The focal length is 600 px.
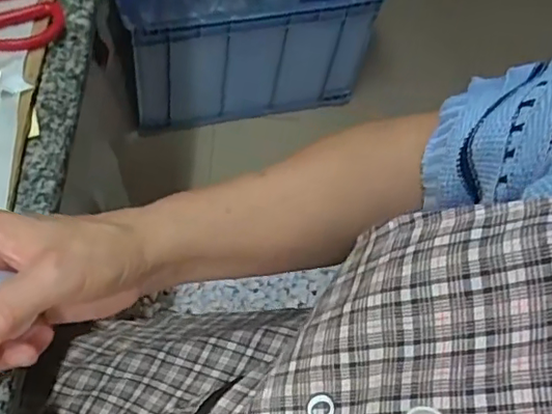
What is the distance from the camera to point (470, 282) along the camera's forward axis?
234 millimetres

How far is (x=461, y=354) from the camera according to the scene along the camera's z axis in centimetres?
22.7

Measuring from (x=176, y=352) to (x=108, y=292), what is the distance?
5.48 inches

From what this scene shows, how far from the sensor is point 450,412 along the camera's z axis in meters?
0.215

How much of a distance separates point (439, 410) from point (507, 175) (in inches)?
5.78

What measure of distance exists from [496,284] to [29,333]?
8.56 inches

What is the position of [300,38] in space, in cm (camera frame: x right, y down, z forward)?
(4.5, -35.7, 140.7)

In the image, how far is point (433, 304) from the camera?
0.783ft

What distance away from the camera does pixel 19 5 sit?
0.500 meters

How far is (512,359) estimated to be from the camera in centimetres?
21.3

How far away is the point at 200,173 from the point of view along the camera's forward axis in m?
1.593

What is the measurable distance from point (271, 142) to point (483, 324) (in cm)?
140.7

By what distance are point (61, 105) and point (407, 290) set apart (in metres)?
0.325

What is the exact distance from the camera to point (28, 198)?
0.408 meters

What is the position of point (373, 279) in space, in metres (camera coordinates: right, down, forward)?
(0.040, 0.032, 0.259)

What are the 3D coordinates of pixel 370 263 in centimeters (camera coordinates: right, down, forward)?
(4.1, 2.6, 27.3)

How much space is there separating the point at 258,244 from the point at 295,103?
49.88 inches

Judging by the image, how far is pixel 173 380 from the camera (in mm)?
413
